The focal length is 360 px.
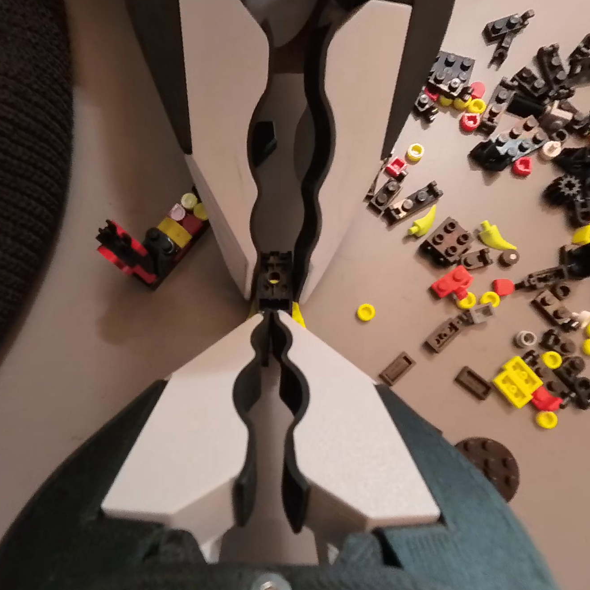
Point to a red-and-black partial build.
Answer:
(152, 242)

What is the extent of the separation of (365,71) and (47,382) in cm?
18.2

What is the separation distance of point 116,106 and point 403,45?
0.15 m

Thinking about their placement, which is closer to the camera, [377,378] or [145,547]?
[145,547]

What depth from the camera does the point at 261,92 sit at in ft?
0.39

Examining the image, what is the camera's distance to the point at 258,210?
187 mm

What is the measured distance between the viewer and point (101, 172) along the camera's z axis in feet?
0.62

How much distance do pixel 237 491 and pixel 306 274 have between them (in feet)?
0.32

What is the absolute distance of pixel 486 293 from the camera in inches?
6.99

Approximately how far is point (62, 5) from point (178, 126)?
0.504 feet

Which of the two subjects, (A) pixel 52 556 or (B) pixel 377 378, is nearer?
(A) pixel 52 556

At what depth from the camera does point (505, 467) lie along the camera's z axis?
158 millimetres

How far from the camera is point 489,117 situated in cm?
20.0

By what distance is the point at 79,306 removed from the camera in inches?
6.74

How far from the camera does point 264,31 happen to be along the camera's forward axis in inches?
4.53

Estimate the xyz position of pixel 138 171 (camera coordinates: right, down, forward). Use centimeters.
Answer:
(-8.1, -6.1, 19.0)

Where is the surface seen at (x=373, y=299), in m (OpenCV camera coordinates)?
(0.037, 0.004, 0.178)
